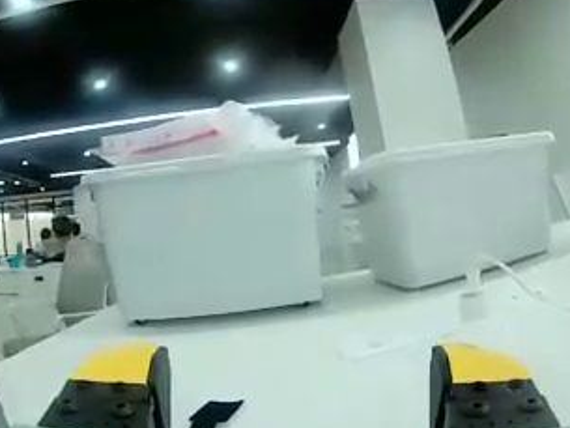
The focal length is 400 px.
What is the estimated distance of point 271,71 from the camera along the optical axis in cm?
441.6

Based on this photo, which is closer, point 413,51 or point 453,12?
point 413,51

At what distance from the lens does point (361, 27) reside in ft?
9.510

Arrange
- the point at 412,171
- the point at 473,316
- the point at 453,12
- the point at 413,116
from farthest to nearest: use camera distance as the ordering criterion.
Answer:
the point at 453,12
the point at 413,116
the point at 412,171
the point at 473,316

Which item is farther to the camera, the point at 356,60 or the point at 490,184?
the point at 356,60

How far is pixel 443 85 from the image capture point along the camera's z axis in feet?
9.406

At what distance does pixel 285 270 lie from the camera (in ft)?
2.216

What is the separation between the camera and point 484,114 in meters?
3.637

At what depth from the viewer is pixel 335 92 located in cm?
463.0

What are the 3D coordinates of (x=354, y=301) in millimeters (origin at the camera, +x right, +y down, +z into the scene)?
(118, 155, 671)

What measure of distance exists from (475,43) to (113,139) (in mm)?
4045

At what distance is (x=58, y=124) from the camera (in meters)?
4.647

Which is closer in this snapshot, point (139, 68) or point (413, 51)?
point (413, 51)

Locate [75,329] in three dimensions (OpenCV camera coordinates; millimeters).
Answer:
(-379, 222, 627)

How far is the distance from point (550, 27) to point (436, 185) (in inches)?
117.56

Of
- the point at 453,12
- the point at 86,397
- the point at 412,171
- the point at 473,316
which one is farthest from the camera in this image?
the point at 453,12

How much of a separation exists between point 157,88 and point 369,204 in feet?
14.178

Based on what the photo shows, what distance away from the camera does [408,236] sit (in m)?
0.649

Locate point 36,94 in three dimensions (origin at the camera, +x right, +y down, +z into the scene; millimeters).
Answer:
(-3072, -1342, 3970)

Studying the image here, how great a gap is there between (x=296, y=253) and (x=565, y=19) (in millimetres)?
3084

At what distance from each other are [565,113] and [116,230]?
3.229 meters

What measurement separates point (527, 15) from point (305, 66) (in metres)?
2.570

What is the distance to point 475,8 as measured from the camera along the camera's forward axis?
3.170 meters
